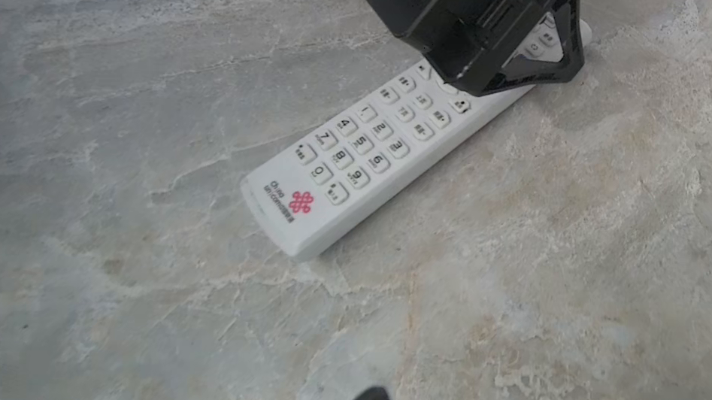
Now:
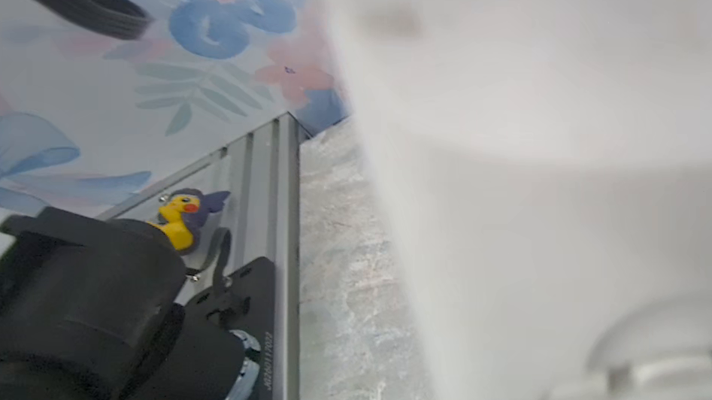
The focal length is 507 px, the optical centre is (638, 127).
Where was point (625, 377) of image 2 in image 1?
moved
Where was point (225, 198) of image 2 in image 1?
out of view
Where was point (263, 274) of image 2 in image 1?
out of view
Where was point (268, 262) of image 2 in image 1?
out of view
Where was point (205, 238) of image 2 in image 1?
out of view
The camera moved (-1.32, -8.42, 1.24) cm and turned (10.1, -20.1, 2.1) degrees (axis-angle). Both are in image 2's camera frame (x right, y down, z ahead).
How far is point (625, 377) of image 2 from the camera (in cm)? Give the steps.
In image 1: it moved, so can't triangulate
Estimated depth ≈ 5.2 cm
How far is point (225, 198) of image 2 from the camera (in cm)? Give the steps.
In image 1: out of view, so can't triangulate
Estimated depth ≈ 50.1 cm
